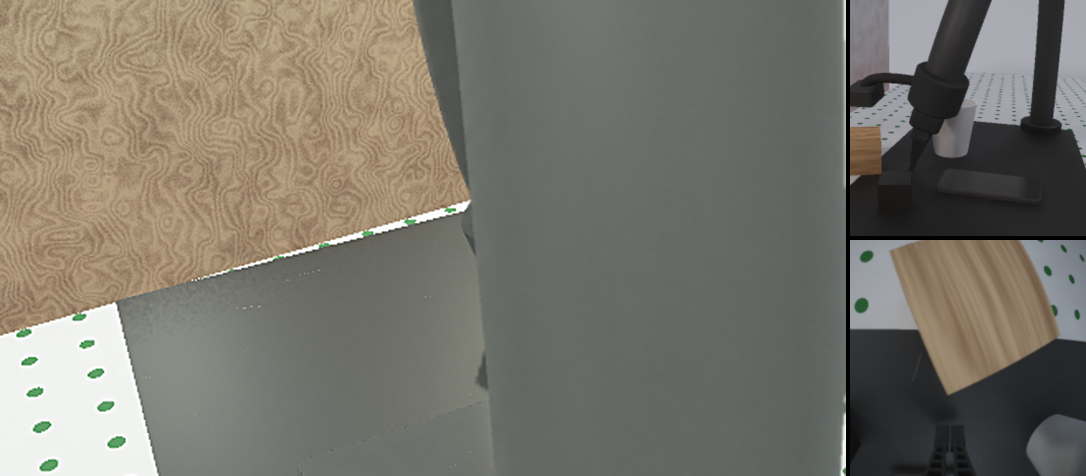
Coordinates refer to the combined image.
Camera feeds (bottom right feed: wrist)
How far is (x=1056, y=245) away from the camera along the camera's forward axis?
0.446 ft

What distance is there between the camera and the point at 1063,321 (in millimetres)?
141

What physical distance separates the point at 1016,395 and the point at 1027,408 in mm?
20

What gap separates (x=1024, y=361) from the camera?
13.0cm

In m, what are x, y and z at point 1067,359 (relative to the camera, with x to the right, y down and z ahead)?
(0.105, 0.003, 0.146)

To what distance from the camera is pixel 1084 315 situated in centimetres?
15.2

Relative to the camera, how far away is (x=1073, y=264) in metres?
0.145

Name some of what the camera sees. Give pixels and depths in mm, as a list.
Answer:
- cup [1072, 451]: 89 mm
- block [975, 302]: 55 mm

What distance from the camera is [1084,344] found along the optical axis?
15.4 centimetres

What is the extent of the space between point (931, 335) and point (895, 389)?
0.071m

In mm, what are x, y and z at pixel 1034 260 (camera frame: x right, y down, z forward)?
(68, -92, 127)

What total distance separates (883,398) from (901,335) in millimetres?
48

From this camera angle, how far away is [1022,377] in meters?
0.130

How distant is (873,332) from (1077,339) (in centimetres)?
19.5

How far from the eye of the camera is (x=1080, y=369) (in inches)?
6.09
